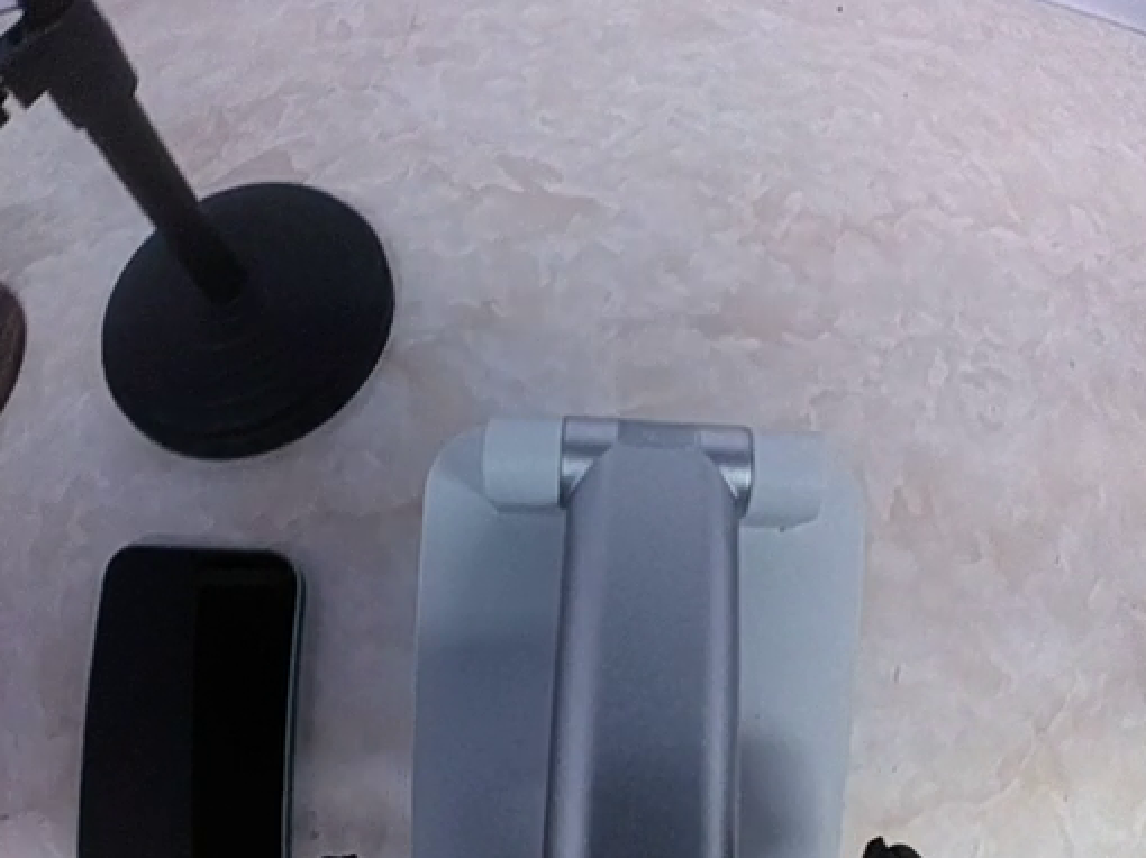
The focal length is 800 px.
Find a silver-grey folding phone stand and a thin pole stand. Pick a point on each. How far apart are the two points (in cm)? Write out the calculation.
Silver-grey folding phone stand: pixel (637, 706), depth ≈ 8.8 cm
Thin pole stand: pixel (246, 315), depth ≈ 24.7 cm
Difference across the image ≈ 15.3 cm
Depth difference = 24.7 - 8.8 = 15.9 cm
Straight-line distance = sqrt(difference across the image^2 + depth difference^2) = sqrt(15.3^2 + 15.9^2) = 22.1 cm
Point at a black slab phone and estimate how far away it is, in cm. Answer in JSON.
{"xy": [187, 760], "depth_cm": 20.6}
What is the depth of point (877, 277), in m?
0.294
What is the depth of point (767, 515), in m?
0.106
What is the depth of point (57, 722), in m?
0.213
